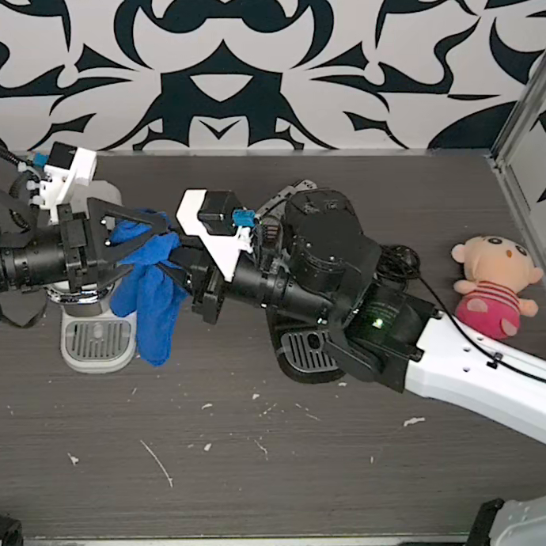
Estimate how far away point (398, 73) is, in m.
1.126
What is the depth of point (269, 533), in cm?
79.7
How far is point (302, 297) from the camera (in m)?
0.530
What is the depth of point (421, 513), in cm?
80.7
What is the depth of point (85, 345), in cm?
93.3
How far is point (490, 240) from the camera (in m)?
0.988
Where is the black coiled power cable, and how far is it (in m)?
(396, 264), 1.025 m
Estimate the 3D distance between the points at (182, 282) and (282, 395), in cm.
40.7
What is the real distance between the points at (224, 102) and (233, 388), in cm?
54.6
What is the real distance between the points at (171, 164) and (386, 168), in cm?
44.3
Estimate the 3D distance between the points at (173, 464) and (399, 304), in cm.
46.0
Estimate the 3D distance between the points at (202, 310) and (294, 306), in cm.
8.6
